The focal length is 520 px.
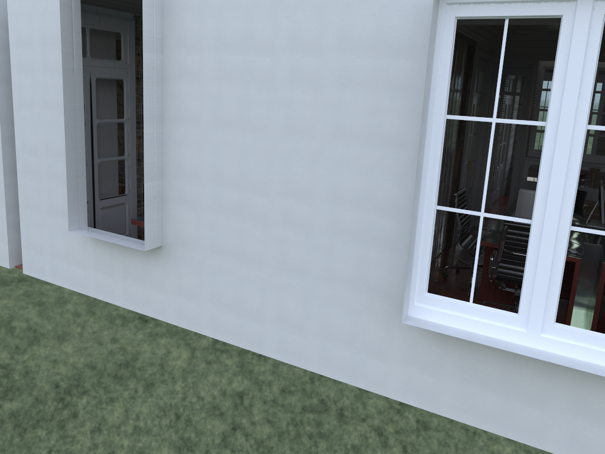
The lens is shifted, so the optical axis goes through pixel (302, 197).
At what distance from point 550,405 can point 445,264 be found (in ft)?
11.4

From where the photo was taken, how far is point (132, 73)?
19.7 ft

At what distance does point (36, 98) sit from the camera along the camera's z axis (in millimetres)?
5017

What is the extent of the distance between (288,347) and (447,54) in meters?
2.41

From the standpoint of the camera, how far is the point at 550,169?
2829 millimetres

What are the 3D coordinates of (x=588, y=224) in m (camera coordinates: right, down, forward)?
(3.21, 0.30, 5.88)

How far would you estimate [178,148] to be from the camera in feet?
13.9

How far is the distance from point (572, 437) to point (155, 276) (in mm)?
3349

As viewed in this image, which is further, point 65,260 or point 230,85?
point 65,260

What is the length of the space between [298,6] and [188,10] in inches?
38.1

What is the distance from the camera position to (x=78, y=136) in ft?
15.5

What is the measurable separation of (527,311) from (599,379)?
0.56 meters

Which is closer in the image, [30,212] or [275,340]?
[275,340]

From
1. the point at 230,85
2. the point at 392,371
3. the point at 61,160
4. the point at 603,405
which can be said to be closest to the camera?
the point at 603,405

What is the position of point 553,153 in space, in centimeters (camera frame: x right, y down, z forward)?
(135, -24, 281)

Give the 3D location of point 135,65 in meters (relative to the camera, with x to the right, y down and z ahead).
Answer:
(-1.93, -1.52, 6.03)

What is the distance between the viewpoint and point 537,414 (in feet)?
10.5

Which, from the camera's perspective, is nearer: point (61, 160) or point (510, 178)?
point (61, 160)

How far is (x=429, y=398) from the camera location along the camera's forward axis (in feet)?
11.5

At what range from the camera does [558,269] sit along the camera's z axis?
2.89m

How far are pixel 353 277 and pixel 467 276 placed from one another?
9.90 feet

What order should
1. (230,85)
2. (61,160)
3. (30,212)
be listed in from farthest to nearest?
(30,212)
(61,160)
(230,85)

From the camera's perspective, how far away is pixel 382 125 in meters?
3.38
